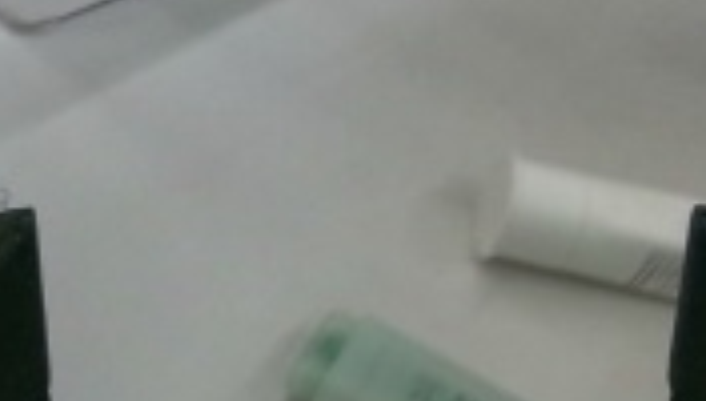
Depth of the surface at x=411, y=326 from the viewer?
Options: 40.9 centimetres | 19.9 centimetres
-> 19.9 centimetres
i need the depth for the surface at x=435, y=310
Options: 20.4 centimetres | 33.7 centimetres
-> 20.4 centimetres
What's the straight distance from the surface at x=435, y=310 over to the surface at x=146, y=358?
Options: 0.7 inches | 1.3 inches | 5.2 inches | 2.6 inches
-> 2.6 inches
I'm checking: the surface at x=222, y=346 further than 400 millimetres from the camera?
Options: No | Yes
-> No
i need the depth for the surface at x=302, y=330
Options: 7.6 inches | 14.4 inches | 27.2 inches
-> 7.6 inches
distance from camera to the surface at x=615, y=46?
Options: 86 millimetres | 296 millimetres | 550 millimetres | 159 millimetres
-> 296 millimetres
